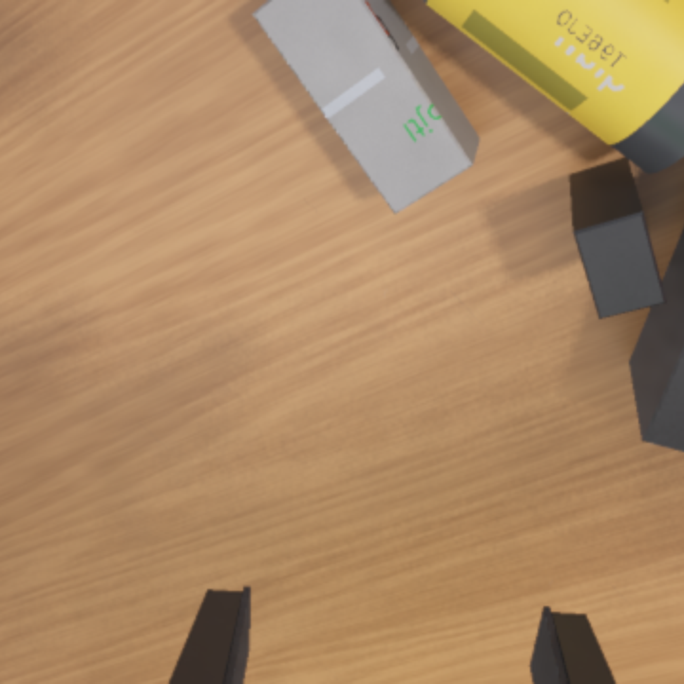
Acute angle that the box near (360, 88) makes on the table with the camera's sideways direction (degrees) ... 53
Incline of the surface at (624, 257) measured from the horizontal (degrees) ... 0
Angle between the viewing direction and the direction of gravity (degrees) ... 31
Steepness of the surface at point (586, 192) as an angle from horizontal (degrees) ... 90
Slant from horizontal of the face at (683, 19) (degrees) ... 32
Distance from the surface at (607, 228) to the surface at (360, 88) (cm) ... 9
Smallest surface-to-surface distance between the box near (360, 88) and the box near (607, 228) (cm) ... 3
